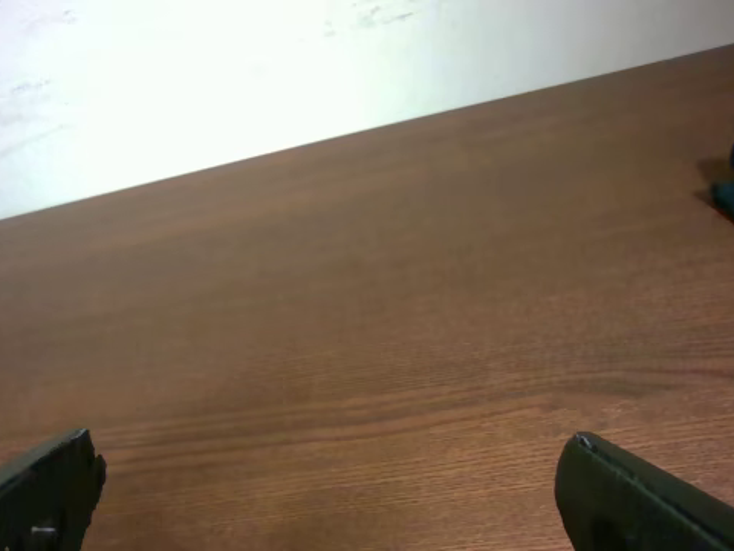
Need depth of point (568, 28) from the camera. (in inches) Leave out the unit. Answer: 21.8
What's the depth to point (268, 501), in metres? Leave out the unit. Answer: 0.256
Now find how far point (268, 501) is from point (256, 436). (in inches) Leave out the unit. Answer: 1.7
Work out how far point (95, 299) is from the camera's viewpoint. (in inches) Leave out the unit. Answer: 17.1
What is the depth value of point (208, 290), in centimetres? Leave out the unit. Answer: 41.1
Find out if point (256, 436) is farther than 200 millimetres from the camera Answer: Yes
